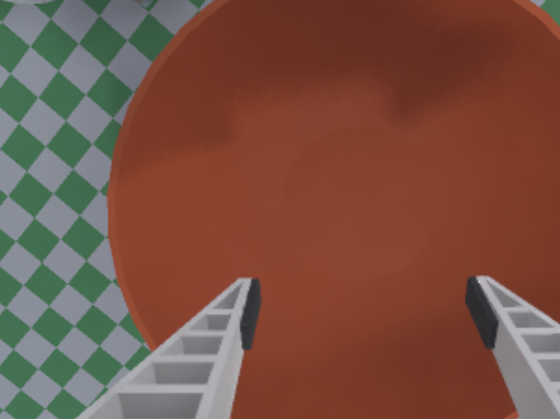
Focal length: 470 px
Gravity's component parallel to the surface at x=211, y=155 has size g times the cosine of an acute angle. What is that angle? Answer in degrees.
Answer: 43°
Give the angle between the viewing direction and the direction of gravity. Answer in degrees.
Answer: 12°
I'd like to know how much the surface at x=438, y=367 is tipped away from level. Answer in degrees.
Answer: 56°
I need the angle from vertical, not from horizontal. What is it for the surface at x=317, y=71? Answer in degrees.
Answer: 48°
